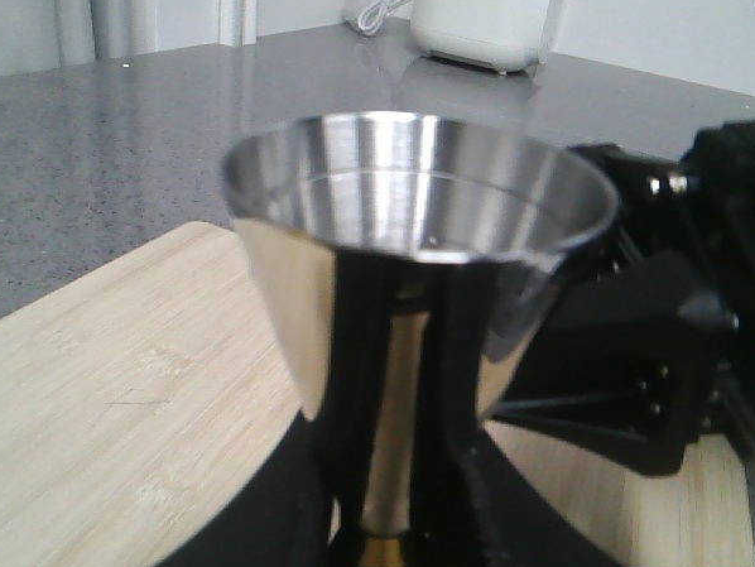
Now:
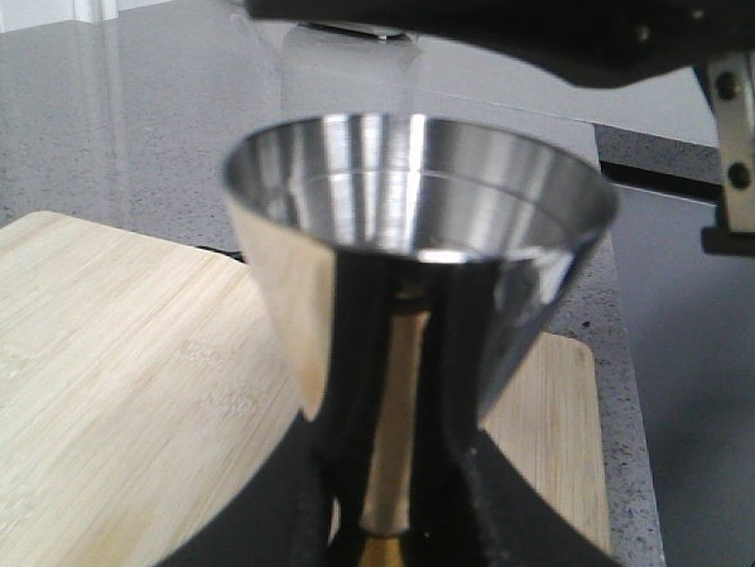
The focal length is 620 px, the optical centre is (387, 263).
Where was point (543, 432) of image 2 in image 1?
[686, 496]
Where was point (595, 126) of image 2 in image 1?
hidden
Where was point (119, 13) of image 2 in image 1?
[257, 38]
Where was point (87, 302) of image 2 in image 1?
[239, 310]
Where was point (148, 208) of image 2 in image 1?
hidden
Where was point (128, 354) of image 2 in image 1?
[276, 364]
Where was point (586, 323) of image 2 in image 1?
hidden
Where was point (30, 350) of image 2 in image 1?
[191, 350]
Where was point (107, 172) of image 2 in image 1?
hidden
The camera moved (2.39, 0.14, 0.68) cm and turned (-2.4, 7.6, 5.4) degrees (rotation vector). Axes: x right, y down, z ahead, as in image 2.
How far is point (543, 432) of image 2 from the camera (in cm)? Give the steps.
Match in image 1: (686, 496)
Lens distortion: small
Corrected for the turn = (686, 496) rotated by (2.4, -7.6, -5.4) degrees = (605, 432)
Shift in x = 605 - 543 = 62 px
Pixels from centre = 605 - 387 = 218 px
Depth = (focal length * move right - pixels from centre * move ahead) / shift = (620 * 2.39 - 218 * 0.68) / 62 = (1481.8 - 148.24) / 62 = 1333.56 / 62 = 21.5 cm
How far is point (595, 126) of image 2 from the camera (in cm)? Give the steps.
Match in image 1: hidden, so can't triangulate
Estimated depth: about 67.3 cm
